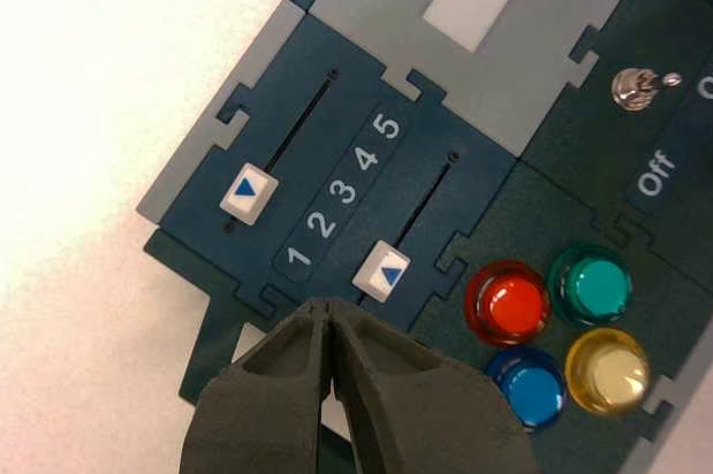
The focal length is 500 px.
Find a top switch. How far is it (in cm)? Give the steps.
Pixel: (637, 86)
Edge pixels: (645, 68), (645, 108)
Span in the image = 108 − 68 = 40 px
Real span ≈ 1.7 cm
Depth = focal length × real span / span in the image = 500 × 1.7 / 40 = 21.2 cm
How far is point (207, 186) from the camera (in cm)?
19.7
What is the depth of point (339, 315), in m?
0.12
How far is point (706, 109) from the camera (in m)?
0.21
